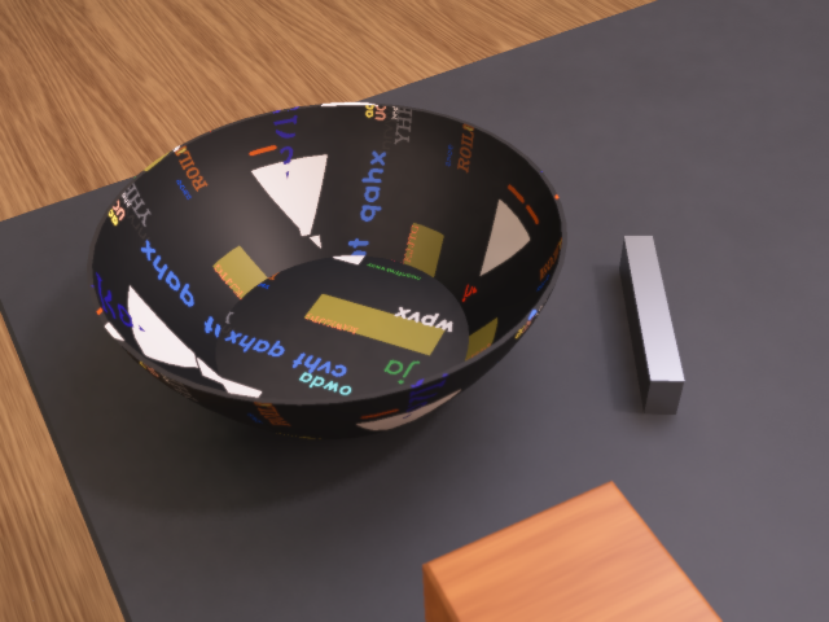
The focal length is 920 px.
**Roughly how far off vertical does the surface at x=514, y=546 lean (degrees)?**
90°

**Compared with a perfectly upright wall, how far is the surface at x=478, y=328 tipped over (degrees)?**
38°

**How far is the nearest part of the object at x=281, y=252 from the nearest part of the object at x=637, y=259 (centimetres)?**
4.3 centimeters

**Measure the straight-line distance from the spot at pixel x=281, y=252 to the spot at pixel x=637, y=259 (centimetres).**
14.5 centimeters

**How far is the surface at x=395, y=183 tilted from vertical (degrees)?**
31°

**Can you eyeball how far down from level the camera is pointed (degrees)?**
43°

